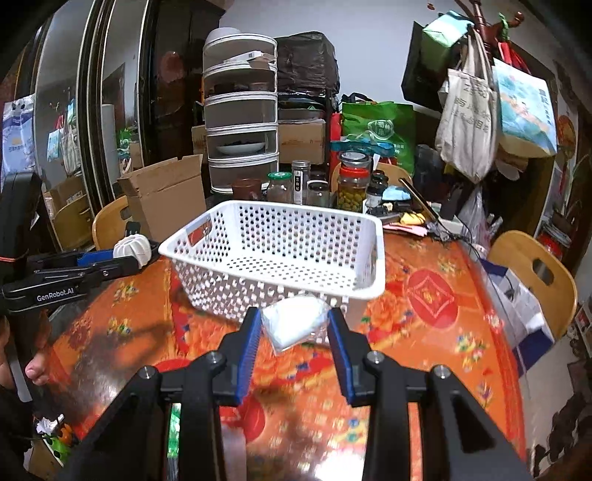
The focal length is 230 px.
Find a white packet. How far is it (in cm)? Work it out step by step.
Pixel: (294, 322)
Endpoints: (293, 296), (301, 343)
Size in pixels = sqrt((301 - 293)^2 + (343 - 296)^2) = 48 px
True size ≈ 2.6 cm
Depth = focal length * true size / size in pixels = 230 * 2.6 / 48 = 12.5 cm
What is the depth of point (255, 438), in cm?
17.1
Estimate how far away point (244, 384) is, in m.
0.07
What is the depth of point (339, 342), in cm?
8.9
